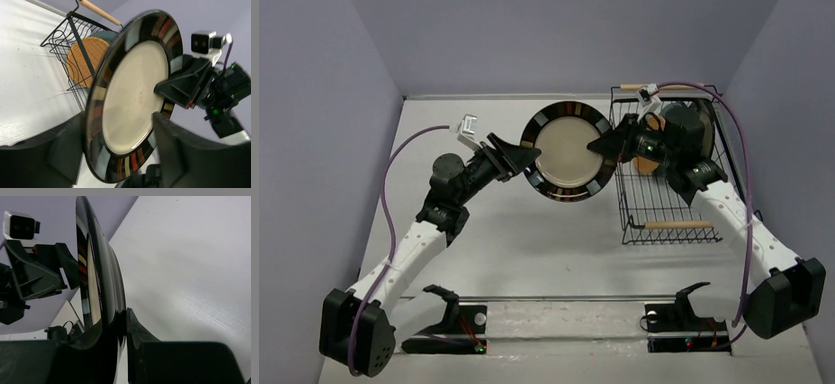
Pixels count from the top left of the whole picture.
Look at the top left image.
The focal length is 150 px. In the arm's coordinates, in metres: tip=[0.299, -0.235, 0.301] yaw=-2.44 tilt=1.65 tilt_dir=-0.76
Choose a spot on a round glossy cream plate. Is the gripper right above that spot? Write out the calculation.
Round glossy cream plate: at (129, 101)
Going straight down, the gripper lands at: (103, 120)
Gap right in the image ≈ 0.034 m
Gap up in the image ≈ 0.048 m
Image right, in the arm's axes = (cos(yaw), sin(yaw)) = (cos(-2.44), sin(-2.44)) = (-0.764, -0.645)
Image up, in the arm's axes = (-sin(yaw), cos(yaw)) = (0.645, -0.764)
Move = gap right * image right + gap up * image up = 0.034 * (-0.764, -0.645) + 0.048 * (0.645, -0.764) = (0.005, -0.059) m
New position = tip + move = (0.299, -0.235) + (0.005, -0.059) = (0.304, -0.294) m
Length of the move = sqrt(0.005^2 + (-0.059)^2) = 0.059 m
Lined up (within 0.02 m)? 0.059 >= 0.02, so no
